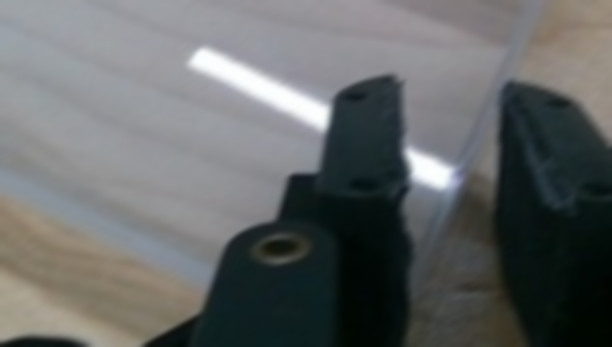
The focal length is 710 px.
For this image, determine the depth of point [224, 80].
127 millimeters.
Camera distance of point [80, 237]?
118 millimeters.
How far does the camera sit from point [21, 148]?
126 millimeters.
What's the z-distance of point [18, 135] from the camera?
127 millimeters.
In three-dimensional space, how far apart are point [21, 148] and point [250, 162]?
39 millimeters.
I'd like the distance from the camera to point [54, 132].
127 millimeters.
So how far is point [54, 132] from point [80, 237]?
20 millimeters.
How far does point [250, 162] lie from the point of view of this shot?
120 millimeters.
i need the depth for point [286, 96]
124 millimeters.
